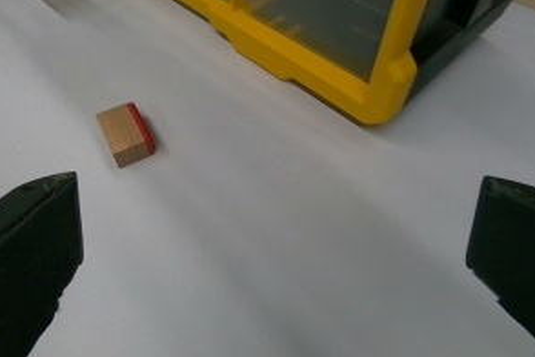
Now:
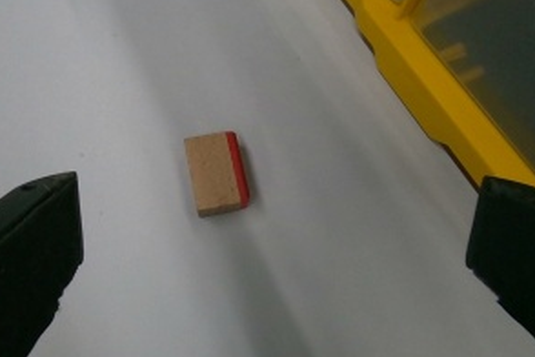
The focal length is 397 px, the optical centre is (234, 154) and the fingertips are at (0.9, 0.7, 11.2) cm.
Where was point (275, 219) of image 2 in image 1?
[180, 156]
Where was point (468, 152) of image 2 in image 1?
[309, 76]
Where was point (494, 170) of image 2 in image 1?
[331, 84]
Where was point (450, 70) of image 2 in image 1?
[278, 30]
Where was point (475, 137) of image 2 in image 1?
[307, 64]
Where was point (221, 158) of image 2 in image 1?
[125, 119]
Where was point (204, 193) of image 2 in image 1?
[117, 142]
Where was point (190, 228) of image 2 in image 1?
[113, 178]
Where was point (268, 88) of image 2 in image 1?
[157, 78]
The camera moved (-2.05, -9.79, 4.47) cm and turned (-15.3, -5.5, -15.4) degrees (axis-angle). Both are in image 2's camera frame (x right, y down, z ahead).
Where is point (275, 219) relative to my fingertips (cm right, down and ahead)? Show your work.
In image 1: (180, 156)
Lens distortion: small
Corrected for the turn = (180, 156) rotated by (15.3, 5.5, 15.4) degrees = (233, 39)
Disparity in y = 39 − 219 = -180 px
Pixels from centre = 39 − 154 = -115 px
Depth = (focal length × move down − pixels from centre × move ahead) / disparity = (397 × (-9.79) − (-115) × 4.47) / (-180) = (-3886.63 − (-514.05)) / (-180) = -3372.58 / (-180) = 18.7 cm
Right of the camera = (x − centre x) × depth / focal length = (275 − 234) × 18.7 / 397 = 1.9 cm
Down from the camera = (y − centre y) × depth / focal length = (219 − 154) × 18.7 / 397 = 3.1 cm
Offset = (right, down, depth) − fingertips = (1.9, 3.1, 18.7) − (0.9, 0.7, 11.2) = (1.0, 2.4, 7.5) cm
Is that point where the fingertips would close? no
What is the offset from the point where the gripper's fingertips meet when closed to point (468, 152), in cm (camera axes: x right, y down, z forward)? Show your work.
In image 1: (309, 76)
Lens distortion: small
Corrected for the turn = (309, 76) rotated by (15.3, 5.5, 15.4) degrees = (393, -14)
Disparity in y = -14 − 152 = -166 px
Pixels from centre = -14 − 154 = -168 px
Depth = (focal length × move down − pixels from centre × move ahead) / disparity = (397 × (-9.79) − (-168) × 4.47) / (-166) = (-3886.63 − (-750.96)) / (-166) = -3135.67 / (-166) = 18.9 cm
Right of the camera ≈ 11.3 cm
Down from the camera ≈ -0.1 cm
Offset = (right, down, depth) − fingertips = (11.3, -0.1, 18.9) − (0.9, 0.7, 11.2) = (10.4, -0.8, 7.7) cm
Is that point where the fingertips would close? no
